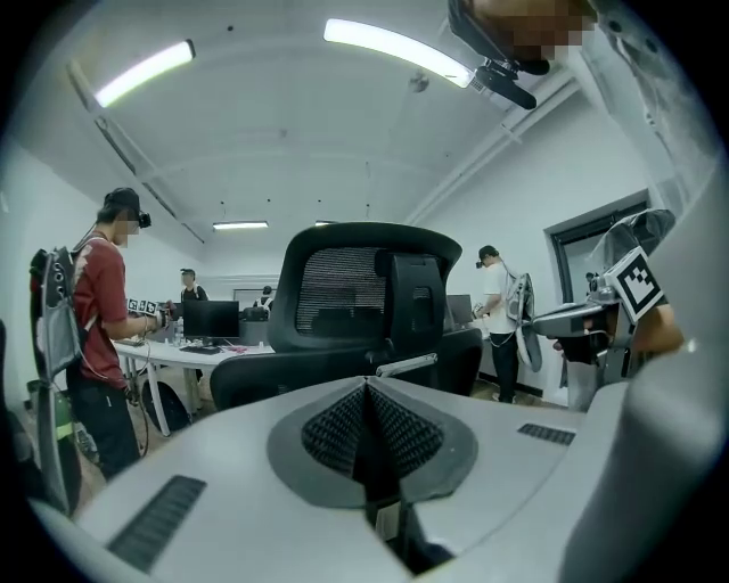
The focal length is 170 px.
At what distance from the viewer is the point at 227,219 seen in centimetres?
338.9

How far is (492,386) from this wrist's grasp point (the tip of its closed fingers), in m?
2.712

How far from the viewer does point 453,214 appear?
2.643m

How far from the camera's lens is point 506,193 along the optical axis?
5.538 feet

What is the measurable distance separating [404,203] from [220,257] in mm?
5003

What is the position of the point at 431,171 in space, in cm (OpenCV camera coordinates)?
(119.5, -218.6, 260.7)

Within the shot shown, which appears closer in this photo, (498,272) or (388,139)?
(498,272)

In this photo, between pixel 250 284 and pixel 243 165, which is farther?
pixel 250 284

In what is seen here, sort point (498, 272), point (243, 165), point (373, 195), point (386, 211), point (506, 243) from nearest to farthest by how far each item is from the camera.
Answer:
1. point (498, 272)
2. point (506, 243)
3. point (243, 165)
4. point (373, 195)
5. point (386, 211)

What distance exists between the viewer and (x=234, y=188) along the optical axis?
8.483 feet

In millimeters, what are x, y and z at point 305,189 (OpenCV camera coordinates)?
(-1167, -2047, 3017)

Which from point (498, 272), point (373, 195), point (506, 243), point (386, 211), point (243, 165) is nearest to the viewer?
point (498, 272)

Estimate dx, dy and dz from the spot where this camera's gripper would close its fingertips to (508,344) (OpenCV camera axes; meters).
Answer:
(1.457, 0.478, 1.302)

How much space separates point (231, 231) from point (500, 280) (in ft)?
19.008

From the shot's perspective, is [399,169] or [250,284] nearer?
[399,169]

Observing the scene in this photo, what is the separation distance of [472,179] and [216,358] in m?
3.819

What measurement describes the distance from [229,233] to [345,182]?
354.9 centimetres

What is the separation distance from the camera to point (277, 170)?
2.414 metres

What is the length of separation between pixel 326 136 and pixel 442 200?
211.5 centimetres

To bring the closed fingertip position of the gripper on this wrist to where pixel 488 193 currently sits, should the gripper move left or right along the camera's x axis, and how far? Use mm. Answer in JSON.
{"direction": "right", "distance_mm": 1762}

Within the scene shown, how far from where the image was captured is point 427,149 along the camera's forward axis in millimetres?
2148

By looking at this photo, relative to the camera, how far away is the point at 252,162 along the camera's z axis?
6.963 ft

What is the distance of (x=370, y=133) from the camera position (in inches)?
75.55

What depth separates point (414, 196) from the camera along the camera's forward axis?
10.981 feet

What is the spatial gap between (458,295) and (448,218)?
5.271 feet

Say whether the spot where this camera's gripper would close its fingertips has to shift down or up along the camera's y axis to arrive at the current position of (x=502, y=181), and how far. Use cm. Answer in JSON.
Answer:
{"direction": "up", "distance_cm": 154.8}

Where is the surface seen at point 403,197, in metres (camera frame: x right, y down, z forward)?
(0.846, -2.060, 3.397)
